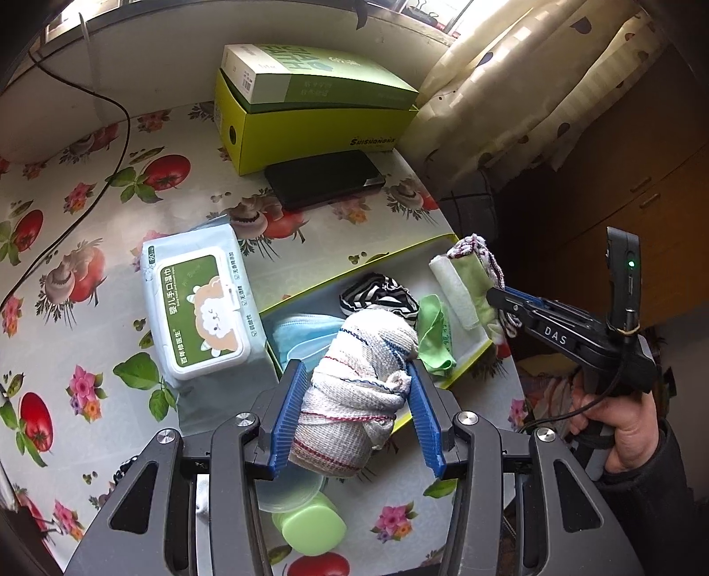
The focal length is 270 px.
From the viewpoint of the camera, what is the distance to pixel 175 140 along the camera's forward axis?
28.3cm

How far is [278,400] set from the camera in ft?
0.297

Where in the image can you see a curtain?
[532,89]

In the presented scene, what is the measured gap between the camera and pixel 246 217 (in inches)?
11.29

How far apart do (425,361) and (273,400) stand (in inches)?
7.38

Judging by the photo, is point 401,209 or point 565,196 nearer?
point 401,209

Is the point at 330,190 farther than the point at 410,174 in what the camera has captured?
No

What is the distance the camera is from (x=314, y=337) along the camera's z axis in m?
0.238

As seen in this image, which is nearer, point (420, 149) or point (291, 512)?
point (291, 512)

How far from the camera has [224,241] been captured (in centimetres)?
20.6

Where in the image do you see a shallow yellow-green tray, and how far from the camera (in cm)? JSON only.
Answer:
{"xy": [306, 297], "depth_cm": 25.6}

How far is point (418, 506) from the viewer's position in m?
0.241

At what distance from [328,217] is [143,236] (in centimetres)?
22.6

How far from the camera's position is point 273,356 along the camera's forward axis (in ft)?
0.709

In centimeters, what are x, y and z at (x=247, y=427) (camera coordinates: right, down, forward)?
(-3.3, 4.1, 7.4)

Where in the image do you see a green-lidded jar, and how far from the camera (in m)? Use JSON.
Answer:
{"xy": [306, 519], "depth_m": 0.154}

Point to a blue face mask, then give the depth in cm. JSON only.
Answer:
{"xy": [301, 339], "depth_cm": 23.6}

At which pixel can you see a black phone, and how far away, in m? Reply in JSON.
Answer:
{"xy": [326, 177], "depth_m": 0.338}

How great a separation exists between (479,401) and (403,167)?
0.385 m

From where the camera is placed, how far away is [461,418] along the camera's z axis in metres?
0.077

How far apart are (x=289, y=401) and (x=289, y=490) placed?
0.131 meters

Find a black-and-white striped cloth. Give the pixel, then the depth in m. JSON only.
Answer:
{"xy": [381, 295], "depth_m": 0.283}

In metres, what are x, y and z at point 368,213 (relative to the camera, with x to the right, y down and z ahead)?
(0.022, -0.112, 0.354)
